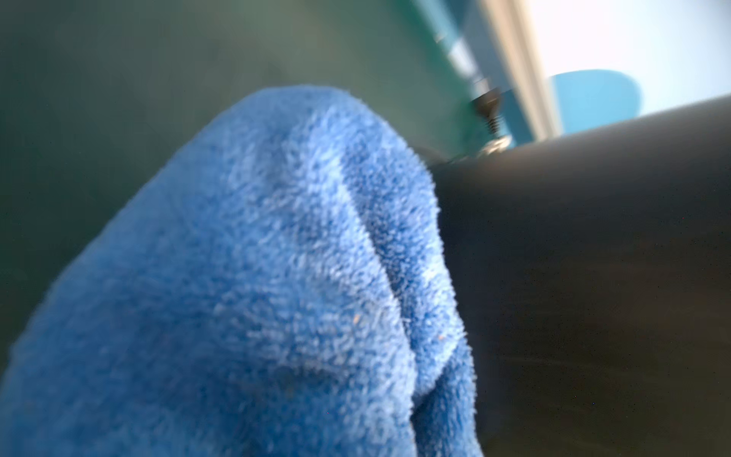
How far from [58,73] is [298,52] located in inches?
4.47

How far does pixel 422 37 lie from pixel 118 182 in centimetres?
29.8

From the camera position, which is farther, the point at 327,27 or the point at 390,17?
the point at 390,17

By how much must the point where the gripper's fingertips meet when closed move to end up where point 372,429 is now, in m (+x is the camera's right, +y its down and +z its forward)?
(0.002, -0.013, -0.043)

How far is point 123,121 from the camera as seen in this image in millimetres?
104

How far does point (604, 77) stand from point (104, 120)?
0.551 m

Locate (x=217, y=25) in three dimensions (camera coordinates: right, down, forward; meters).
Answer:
(-0.074, -0.100, 0.130)

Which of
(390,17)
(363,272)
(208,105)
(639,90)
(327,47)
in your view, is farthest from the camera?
(639,90)

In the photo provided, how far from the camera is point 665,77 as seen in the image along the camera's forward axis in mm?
358

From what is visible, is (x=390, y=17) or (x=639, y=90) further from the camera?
(x=639, y=90)

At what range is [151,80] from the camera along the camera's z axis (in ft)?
0.364

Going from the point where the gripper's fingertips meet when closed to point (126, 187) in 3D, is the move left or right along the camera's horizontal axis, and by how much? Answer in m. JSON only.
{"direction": "left", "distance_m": 0.097}

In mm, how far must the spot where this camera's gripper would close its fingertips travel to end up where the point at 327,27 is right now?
208

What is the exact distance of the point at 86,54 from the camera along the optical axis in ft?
0.318

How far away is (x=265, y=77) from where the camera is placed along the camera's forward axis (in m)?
0.148

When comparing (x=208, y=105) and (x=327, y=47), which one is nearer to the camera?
(x=208, y=105)

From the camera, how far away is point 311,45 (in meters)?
0.171

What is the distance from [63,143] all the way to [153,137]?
2.7cm

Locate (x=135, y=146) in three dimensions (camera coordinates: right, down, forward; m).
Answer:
(-0.095, -0.034, 0.107)

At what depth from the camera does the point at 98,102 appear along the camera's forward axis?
99mm

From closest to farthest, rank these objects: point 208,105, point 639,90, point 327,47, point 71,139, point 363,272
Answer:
point 363,272 → point 71,139 → point 208,105 → point 327,47 → point 639,90

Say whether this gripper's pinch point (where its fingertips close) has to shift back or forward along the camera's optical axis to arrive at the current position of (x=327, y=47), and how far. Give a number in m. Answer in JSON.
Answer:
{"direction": "forward", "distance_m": 0.085}

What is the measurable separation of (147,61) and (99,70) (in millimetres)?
18

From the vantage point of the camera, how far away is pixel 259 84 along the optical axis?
146 mm

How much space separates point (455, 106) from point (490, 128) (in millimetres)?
109

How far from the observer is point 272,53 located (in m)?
0.151

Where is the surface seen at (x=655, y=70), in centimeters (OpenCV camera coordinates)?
(40.2, -21.1, 35.0)
